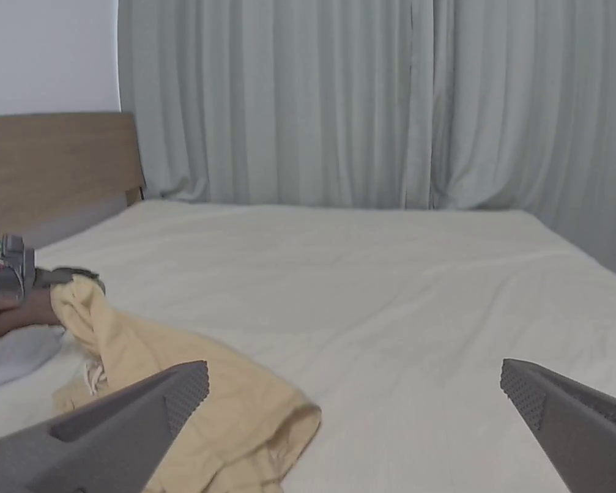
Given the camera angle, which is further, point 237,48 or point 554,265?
point 237,48

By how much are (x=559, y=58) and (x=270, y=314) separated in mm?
1520

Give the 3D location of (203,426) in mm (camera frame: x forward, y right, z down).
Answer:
(365, -132, 221)

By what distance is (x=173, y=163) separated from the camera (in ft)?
5.050

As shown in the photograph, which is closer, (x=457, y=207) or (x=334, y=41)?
(x=334, y=41)

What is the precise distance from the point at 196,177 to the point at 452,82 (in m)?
1.327

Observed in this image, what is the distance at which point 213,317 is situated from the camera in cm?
67.1

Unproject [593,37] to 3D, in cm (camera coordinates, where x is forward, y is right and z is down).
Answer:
(87.0, 125.8, -91.2)

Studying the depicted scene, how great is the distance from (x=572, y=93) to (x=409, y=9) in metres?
0.841

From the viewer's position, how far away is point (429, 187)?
134.1cm

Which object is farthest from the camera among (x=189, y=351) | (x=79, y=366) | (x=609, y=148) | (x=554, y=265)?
(x=609, y=148)

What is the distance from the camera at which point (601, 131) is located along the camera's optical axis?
40.27 inches

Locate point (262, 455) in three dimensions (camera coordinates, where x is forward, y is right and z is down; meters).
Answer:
(0.342, -0.058, 0.244)

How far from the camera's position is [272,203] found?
62.12 inches

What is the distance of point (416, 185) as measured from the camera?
4.433 ft

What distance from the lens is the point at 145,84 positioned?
1.383 metres

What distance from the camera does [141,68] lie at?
4.435 feet

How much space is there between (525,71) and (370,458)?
146.3 cm

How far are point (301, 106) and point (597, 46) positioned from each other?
1419mm

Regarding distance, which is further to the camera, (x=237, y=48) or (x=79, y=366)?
(x=237, y=48)

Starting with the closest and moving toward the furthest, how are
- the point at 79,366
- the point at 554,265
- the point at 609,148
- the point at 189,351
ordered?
the point at 189,351, the point at 79,366, the point at 554,265, the point at 609,148

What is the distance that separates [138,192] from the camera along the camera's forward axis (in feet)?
5.262

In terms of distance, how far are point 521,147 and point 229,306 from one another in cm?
132.1
